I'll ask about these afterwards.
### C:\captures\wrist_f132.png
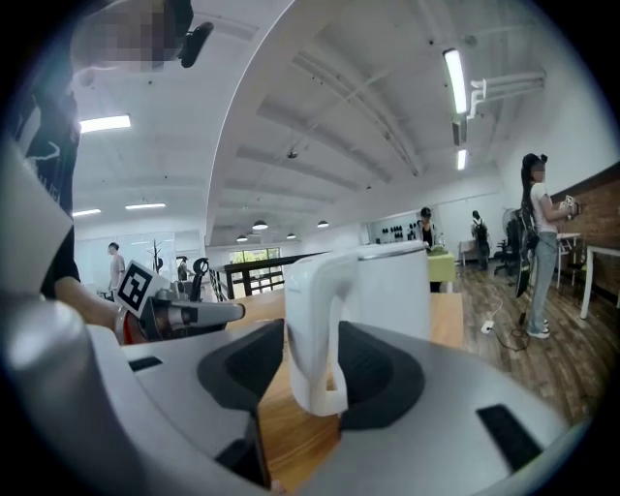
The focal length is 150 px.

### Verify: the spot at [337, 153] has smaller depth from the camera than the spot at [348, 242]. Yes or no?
yes

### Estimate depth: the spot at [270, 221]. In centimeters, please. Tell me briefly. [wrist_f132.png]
Approximately 758 centimetres.

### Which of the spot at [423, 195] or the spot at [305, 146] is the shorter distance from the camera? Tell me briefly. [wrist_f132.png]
The spot at [305, 146], I think.

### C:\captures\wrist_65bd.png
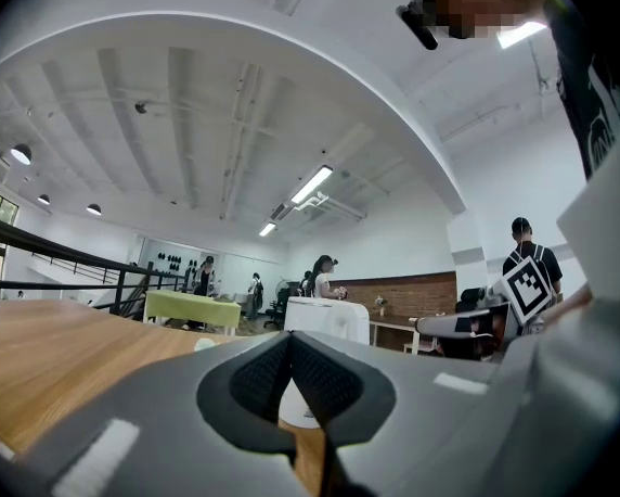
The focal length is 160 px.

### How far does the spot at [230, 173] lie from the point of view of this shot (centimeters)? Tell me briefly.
I'd estimate 339 centimetres.

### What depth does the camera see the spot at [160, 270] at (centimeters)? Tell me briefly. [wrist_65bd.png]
Around 511 centimetres.

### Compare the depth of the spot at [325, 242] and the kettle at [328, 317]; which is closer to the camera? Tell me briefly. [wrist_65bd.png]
The kettle at [328, 317].

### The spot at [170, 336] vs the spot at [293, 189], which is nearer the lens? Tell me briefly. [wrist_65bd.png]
The spot at [170, 336], it seems.

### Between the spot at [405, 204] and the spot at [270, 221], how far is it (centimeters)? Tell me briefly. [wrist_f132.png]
Estimated: 654 centimetres.

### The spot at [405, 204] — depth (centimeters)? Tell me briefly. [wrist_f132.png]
That's 542 centimetres.

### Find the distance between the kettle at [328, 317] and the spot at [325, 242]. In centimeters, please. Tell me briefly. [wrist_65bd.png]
Roughly 480 centimetres in a straight line.

